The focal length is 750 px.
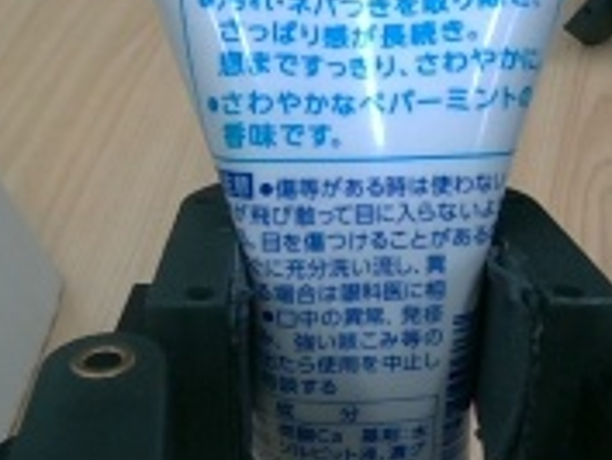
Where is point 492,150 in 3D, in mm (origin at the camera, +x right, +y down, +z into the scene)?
(21, -9, 86)

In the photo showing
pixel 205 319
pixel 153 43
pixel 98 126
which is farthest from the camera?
pixel 153 43

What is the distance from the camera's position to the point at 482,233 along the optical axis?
0.090 m

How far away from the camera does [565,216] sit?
0.280 meters

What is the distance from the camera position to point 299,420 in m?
0.095

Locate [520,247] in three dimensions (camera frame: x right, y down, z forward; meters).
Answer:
(0.026, 0.002, 0.091)

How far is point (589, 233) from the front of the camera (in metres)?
0.273

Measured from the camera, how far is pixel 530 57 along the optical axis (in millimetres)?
84

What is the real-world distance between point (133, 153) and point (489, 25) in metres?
0.273

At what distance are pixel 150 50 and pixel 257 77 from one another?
319mm

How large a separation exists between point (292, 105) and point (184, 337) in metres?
0.028

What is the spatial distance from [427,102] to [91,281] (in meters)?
0.236

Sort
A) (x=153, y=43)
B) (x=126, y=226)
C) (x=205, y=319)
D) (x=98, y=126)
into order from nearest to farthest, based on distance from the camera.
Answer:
(x=205, y=319)
(x=126, y=226)
(x=98, y=126)
(x=153, y=43)

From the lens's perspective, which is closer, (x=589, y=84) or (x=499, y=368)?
(x=499, y=368)

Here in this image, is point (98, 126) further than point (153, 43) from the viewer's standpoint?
No

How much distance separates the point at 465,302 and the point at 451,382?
0.036 feet

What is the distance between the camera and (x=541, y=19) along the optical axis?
0.083 m

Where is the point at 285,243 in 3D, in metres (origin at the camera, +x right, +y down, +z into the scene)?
(-0.002, 0.002, 0.088)

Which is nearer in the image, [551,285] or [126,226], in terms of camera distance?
[551,285]

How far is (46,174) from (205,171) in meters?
0.075

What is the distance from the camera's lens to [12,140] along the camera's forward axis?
356 mm

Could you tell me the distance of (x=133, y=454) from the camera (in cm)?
6.1

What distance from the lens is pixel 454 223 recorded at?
0.088m
